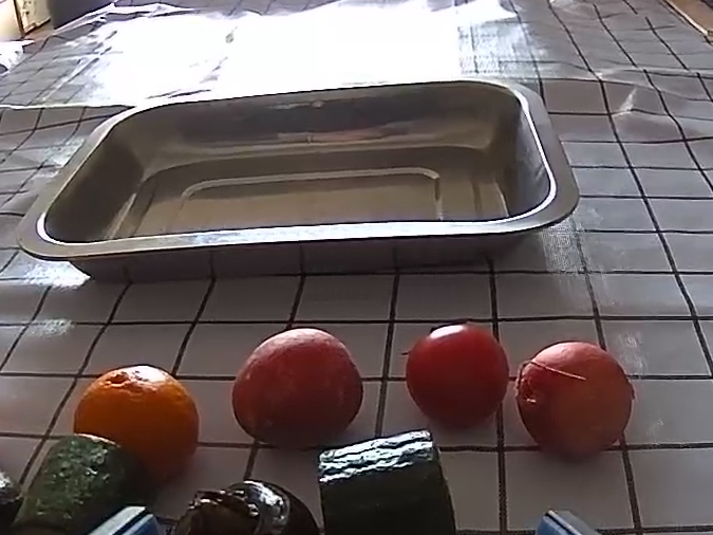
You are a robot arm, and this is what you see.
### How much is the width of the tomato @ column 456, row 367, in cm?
Looks like 3.3 cm.

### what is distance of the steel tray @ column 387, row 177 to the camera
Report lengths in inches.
The steel tray @ column 387, row 177 sits about 16.4 in away.

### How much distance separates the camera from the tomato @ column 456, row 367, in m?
Roughly 0.249 m from the viewpoint.

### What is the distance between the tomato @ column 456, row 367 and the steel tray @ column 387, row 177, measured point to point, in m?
Roughly 0.192 m.

